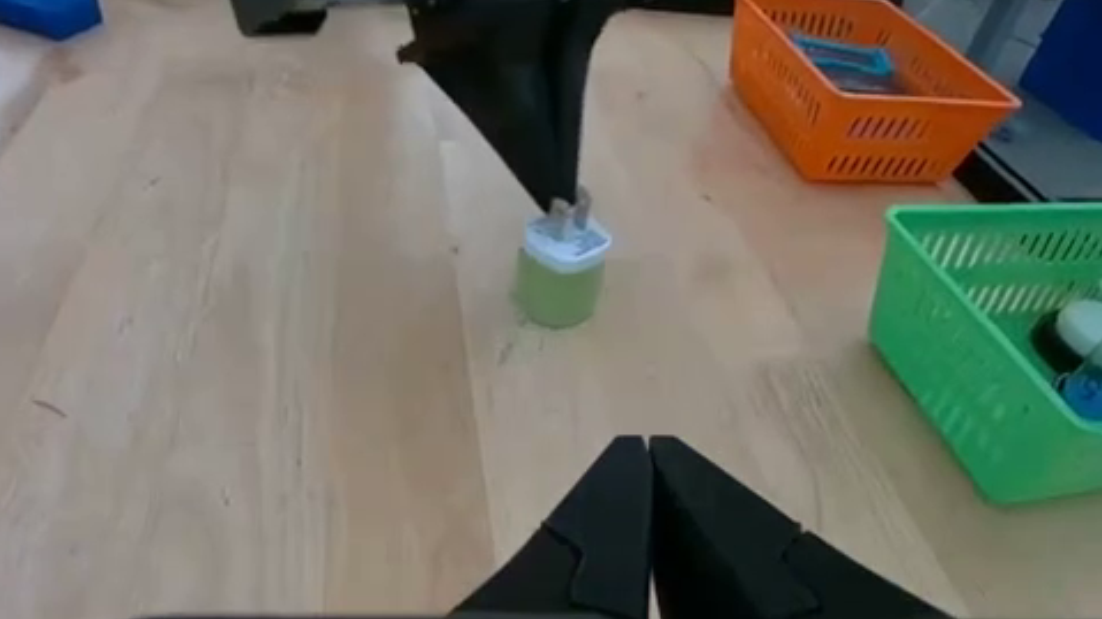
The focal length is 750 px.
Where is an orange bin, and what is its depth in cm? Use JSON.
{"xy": [852, 136], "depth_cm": 38.4}
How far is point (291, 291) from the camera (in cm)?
28.8
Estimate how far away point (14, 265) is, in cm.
27.6
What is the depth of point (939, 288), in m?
0.258
